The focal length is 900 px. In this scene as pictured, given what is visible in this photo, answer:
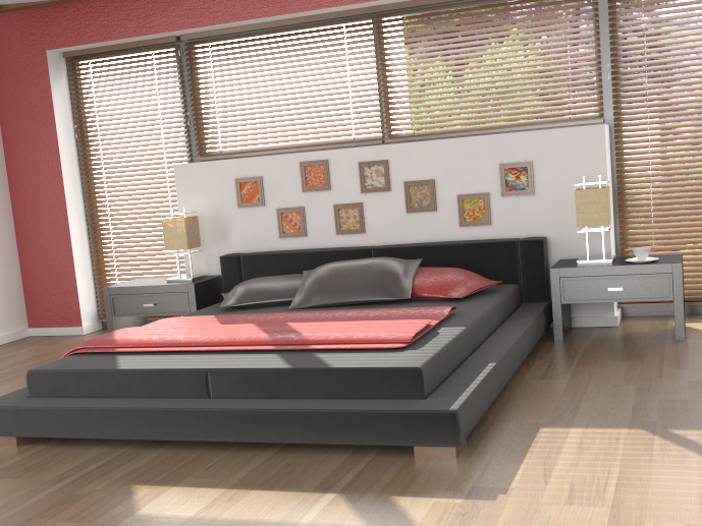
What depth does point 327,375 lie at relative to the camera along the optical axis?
3.54 metres

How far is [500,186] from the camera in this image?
18.0ft

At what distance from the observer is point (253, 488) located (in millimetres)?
3145

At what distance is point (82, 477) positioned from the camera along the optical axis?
3448 millimetres

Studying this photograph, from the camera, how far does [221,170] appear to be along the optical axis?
6161mm

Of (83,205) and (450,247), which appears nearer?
(450,247)

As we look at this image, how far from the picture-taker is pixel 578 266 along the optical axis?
5.02 meters

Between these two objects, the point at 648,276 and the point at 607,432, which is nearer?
the point at 607,432

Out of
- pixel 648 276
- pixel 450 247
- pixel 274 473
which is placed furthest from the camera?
pixel 450 247

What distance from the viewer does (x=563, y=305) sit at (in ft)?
16.8

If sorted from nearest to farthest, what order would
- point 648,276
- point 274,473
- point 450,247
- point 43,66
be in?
1. point 274,473
2. point 648,276
3. point 450,247
4. point 43,66

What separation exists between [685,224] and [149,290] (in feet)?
11.2

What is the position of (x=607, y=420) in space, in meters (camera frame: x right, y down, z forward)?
(1.02, 0.63, 3.54)

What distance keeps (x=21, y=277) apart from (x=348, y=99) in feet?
9.57

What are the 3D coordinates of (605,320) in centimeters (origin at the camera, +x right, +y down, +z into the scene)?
(153, 35, 537)

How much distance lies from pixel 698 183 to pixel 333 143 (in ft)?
7.76

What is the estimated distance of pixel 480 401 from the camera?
352 cm

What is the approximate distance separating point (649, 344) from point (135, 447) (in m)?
2.73

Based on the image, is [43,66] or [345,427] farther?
[43,66]

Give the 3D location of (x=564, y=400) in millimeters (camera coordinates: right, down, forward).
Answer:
(928, 596, 3881)

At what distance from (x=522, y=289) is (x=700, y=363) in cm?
129

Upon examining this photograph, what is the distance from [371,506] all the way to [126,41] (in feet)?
15.2

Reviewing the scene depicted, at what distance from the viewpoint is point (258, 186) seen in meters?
6.08
